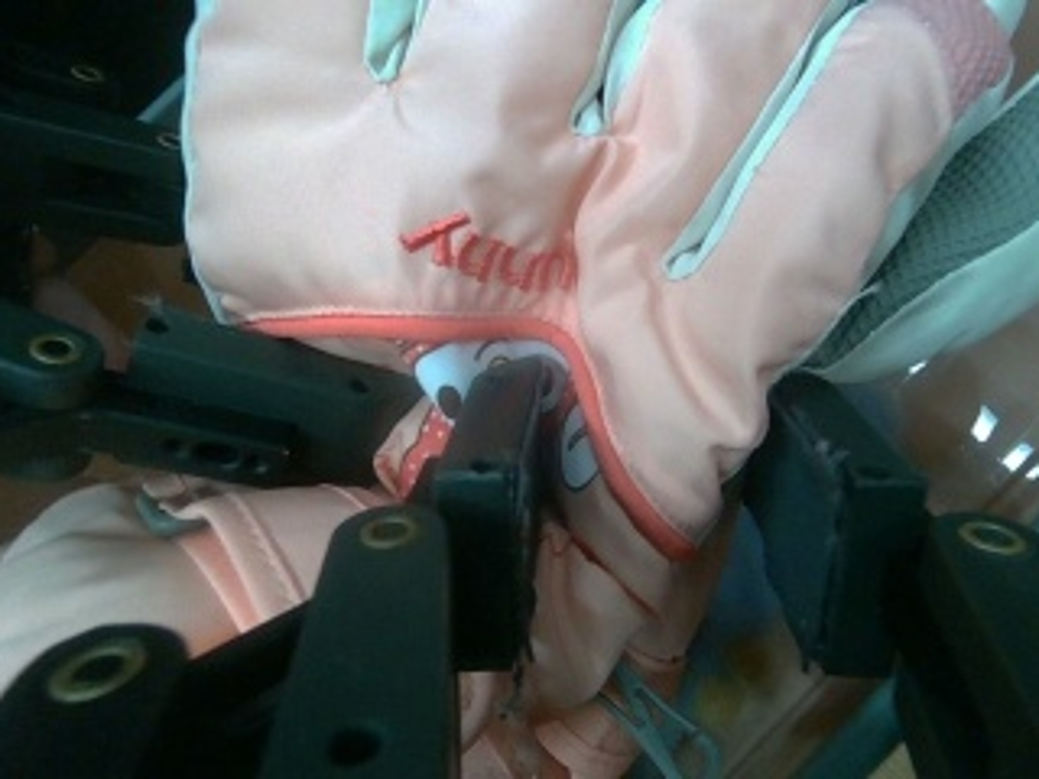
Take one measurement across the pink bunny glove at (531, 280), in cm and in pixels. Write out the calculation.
Physical size: about 9.0 cm
Opposite edges: (202, 280), (862, 280)
Apparent size = 862 - 202 = 660 px
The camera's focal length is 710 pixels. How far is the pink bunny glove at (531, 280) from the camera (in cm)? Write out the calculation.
Distance = focal length * physical size / apparent size = 710 * 9.0 / 660 = 9.7 cm
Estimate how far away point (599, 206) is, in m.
0.09
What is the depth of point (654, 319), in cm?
9.0
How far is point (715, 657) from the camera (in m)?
0.16
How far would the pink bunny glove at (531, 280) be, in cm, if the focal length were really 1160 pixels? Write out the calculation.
Distance = focal length * physical size / apparent size = 1160 * 9.0 / 660 = 15.8 cm
